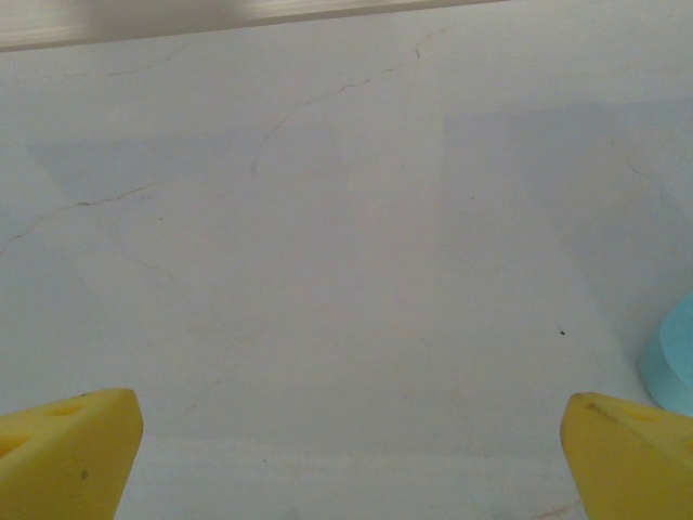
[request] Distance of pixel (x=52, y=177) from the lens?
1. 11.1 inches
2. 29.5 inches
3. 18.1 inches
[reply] 1. 11.1 inches
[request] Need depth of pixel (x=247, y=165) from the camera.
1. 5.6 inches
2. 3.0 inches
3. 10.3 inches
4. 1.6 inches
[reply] 3. 10.3 inches
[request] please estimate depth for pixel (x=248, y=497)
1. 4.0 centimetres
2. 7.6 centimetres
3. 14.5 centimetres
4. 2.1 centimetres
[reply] 3. 14.5 centimetres
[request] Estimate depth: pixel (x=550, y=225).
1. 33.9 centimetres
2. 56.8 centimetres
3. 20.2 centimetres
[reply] 3. 20.2 centimetres
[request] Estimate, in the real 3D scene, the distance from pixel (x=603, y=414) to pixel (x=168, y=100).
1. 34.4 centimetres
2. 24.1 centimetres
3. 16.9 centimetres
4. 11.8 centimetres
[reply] 1. 34.4 centimetres
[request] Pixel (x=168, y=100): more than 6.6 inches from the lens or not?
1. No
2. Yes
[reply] 2. Yes
